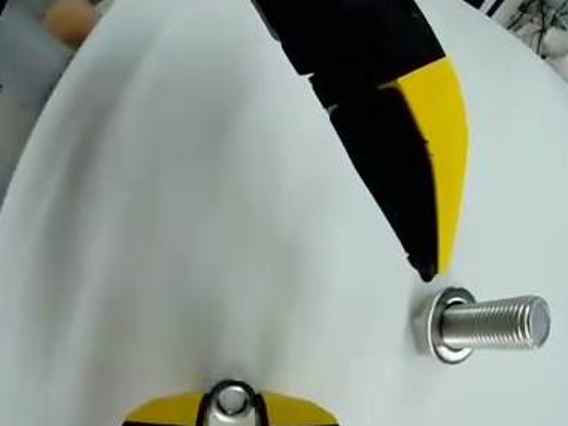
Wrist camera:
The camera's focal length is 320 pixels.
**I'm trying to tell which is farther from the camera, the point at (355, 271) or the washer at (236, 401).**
The point at (355, 271).

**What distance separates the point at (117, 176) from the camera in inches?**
~5.3 inches.

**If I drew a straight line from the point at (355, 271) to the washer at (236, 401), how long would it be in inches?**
~3.0 inches.

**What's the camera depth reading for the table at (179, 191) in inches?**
~5.4 inches.

